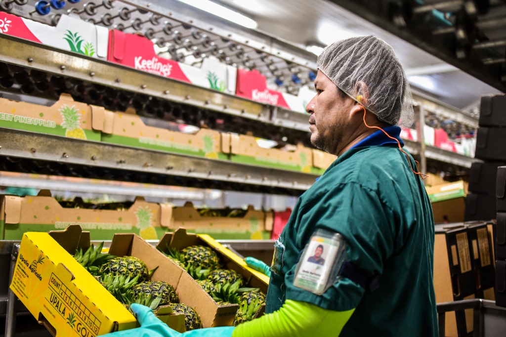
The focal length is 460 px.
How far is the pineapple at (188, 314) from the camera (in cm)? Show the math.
Opposite edges: (169, 304), (201, 327)
True size ~ 14.9 cm
Apparent size = sqrt((201 - 169)**2 + (327 - 304)**2) = 39 px
Depth = focal length * true size / apparent size = 460 * 14.9 / 39 = 175.7 cm
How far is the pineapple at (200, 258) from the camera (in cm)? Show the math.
Opposite edges: (180, 252), (220, 260)
True size ~ 19.7 cm
Apparent size = sqrt((220 - 180)**2 + (260 - 252)**2) = 41 px
Depth = focal length * true size / apparent size = 460 * 19.7 / 41 = 221.0 cm
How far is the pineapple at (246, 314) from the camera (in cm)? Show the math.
Opposite edges: (233, 325), (263, 300)
True size ~ 16.0 cm
Apparent size = sqrt((263 - 233)**2 + (325 - 300)**2) = 39 px
Depth = focal length * true size / apparent size = 460 * 16.0 / 39 = 188.7 cm
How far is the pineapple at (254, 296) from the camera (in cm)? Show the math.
Opposite edges: (240, 297), (265, 297)
True size ~ 11.1 cm
Apparent size = 265 - 240 = 25 px
Depth = focal length * true size / apparent size = 460 * 11.1 / 25 = 204.2 cm
